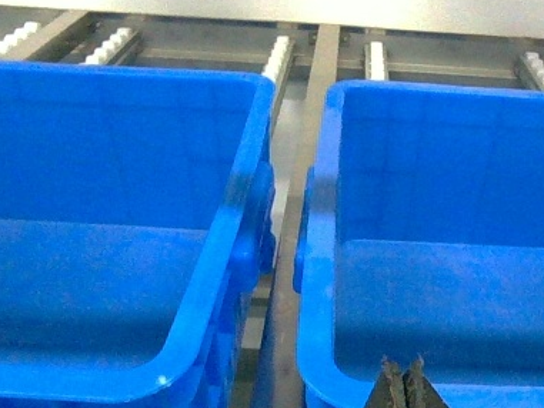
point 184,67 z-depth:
1122 mm
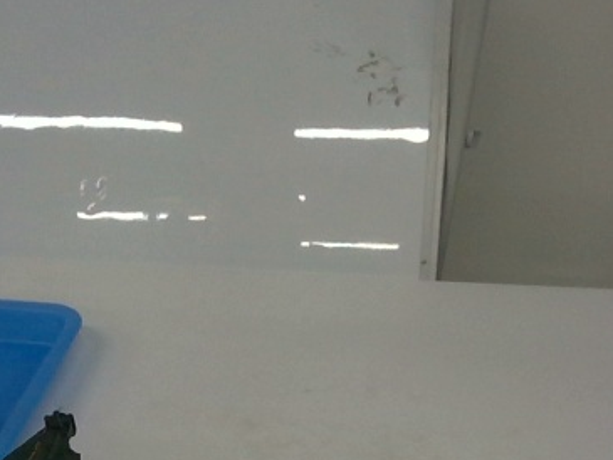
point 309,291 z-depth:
691 mm
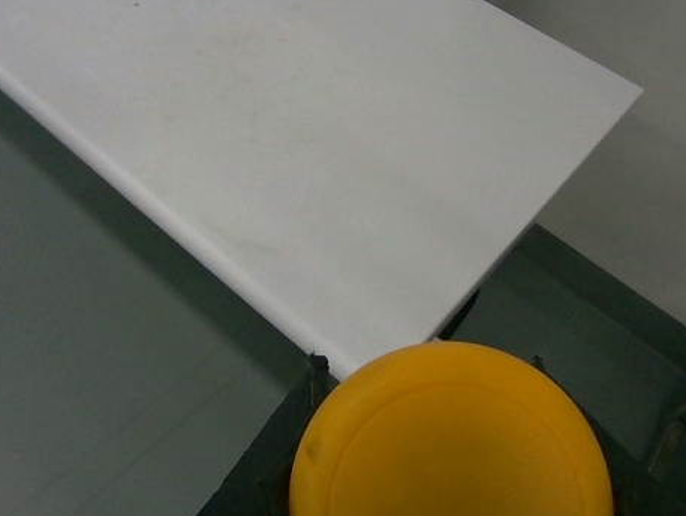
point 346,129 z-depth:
543 mm
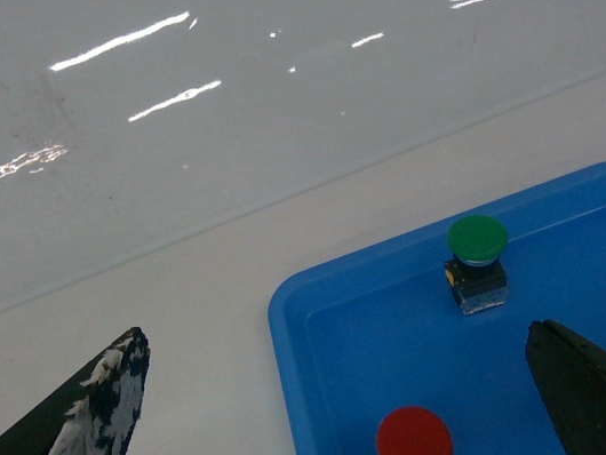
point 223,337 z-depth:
393 mm
